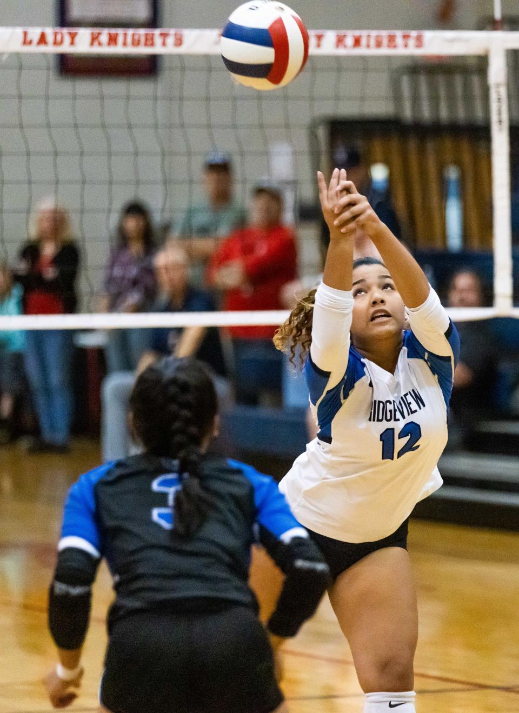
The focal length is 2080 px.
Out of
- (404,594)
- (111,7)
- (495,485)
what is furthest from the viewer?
(111,7)

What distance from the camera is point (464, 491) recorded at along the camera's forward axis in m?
12.3

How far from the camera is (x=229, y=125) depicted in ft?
65.5

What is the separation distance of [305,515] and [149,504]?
4.06ft

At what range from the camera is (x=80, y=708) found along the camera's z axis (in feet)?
22.6

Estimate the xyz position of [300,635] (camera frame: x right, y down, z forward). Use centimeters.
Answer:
(17, 115, 857)

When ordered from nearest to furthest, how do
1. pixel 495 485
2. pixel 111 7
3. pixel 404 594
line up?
pixel 404 594, pixel 495 485, pixel 111 7

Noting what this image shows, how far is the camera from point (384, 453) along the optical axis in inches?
211

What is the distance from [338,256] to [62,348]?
12.7 meters

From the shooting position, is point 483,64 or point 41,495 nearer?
point 41,495

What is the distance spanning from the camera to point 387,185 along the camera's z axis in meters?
16.0

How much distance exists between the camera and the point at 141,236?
49.0ft

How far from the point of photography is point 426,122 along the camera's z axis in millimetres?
18166

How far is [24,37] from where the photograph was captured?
8908 millimetres

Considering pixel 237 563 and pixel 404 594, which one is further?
pixel 404 594

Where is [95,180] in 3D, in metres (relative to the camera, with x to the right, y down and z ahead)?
(-1.57, -1.69, 20.02)

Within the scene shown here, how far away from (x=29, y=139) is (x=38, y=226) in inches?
142

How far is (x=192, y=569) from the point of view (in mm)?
4310

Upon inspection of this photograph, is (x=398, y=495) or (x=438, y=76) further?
(x=438, y=76)

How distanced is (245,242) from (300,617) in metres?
9.33

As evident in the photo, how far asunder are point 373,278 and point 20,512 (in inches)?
314

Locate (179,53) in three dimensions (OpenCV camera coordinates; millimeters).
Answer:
(-349, -1327, 9113)

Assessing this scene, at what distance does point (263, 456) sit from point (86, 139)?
22.1 feet
